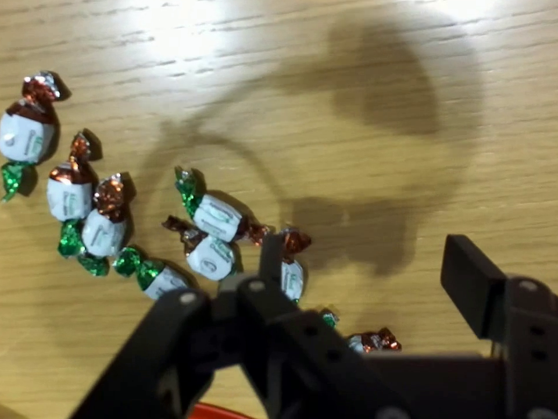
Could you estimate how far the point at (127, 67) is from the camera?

approximately 20.0 cm

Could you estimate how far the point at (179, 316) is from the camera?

approximately 10.7 cm

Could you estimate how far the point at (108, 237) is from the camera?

approximately 21.8 cm

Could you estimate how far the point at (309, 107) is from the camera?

approximately 20.2 cm

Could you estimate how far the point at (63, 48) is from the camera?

approximately 19.8 cm

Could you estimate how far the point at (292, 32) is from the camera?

approximately 19.1 cm

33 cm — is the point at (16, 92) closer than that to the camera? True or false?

true

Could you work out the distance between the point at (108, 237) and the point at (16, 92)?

approximately 8.1 cm

